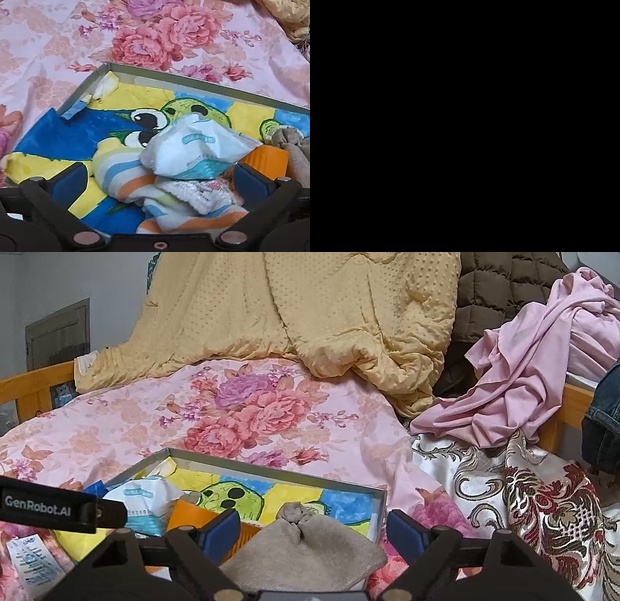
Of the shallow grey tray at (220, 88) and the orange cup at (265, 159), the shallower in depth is the orange cup.
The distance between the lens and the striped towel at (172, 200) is 18.6 centimeters.
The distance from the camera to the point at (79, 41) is 42.1 centimeters.
